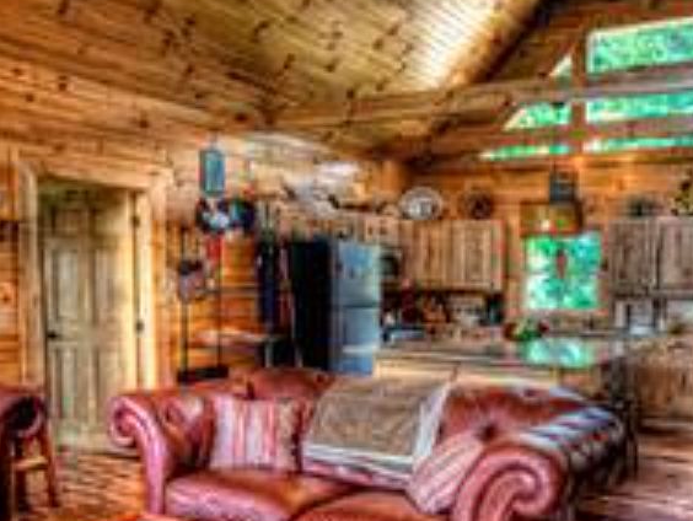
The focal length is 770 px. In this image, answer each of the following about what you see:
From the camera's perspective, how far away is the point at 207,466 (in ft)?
12.7

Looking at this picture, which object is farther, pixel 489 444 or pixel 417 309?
pixel 417 309

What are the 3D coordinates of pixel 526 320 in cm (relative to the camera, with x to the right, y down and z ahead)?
(205, 69, 856)

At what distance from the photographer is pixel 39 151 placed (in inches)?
216

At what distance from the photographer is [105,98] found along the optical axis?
588 centimetres

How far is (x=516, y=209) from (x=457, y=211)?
716mm

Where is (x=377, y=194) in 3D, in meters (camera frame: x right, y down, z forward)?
(0.38, -0.72, 8.92)

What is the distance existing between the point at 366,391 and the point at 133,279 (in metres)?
3.06

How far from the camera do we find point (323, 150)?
8.04m

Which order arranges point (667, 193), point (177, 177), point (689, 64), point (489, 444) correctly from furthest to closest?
point (667, 193) → point (177, 177) → point (689, 64) → point (489, 444)

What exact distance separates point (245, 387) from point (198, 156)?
2995mm

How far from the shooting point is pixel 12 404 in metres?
3.96

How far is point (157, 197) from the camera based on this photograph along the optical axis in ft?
20.7

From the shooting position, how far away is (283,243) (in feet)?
22.3

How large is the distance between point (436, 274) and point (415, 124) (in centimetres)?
183

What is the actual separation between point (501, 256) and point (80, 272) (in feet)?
14.8

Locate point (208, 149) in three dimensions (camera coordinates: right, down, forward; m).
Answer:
(-1.14, -0.90, 6.73)

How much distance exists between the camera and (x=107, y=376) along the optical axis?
6.32 meters

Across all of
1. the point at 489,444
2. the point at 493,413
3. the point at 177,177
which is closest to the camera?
the point at 489,444

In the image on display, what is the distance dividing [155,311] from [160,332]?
0.18 metres

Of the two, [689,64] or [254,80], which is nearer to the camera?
[689,64]

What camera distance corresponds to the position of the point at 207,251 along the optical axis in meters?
6.62

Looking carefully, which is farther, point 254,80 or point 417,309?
point 417,309
